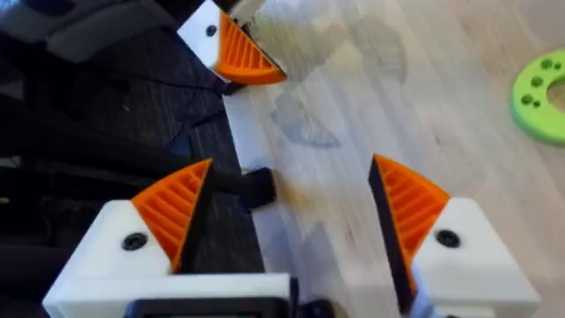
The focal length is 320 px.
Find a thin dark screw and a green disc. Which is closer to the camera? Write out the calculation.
Thin dark screw: pixel (134, 242), depth ≈ 11.8 cm
Green disc: pixel (538, 116), depth ≈ 30.2 cm
Comparison: 11.8 < 30.2
Closer: thin dark screw
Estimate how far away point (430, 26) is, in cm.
37.9
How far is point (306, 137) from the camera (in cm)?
41.2
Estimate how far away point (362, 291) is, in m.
0.348
